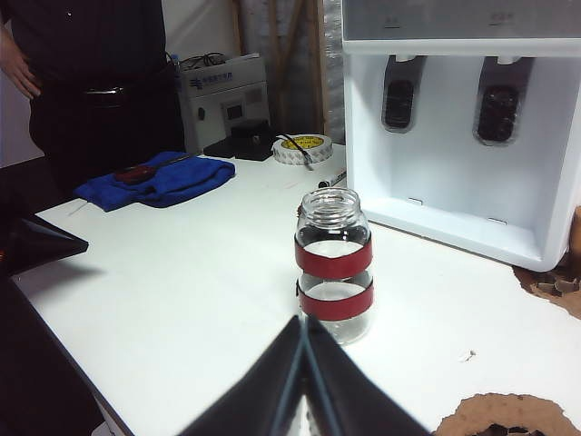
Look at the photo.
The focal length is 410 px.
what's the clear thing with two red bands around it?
it's an open, see-through jar.

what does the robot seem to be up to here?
it looks like the gripper is near a table of objects, maybe about to handle one, but the exact task isn't clear.

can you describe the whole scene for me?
a white table holds a clear jar with red bands, a bunched-up blue cloth, a roll of tape and a white open-fronted unit with two dark oval parts. someone in dark clothes stands at the back left, near a pale boxy machine. dark gripper parts show at the left and bottom edges.

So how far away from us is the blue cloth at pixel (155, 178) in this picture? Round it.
About 70 cm

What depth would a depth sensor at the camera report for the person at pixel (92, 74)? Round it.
About 84 cm

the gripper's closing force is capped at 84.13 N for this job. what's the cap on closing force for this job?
the closing force is capped at 84.13 N.

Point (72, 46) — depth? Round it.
About 81 cm

